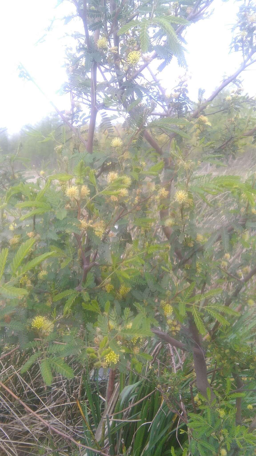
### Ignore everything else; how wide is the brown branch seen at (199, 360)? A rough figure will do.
14 millimetres.

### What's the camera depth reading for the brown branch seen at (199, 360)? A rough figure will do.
410 millimetres.

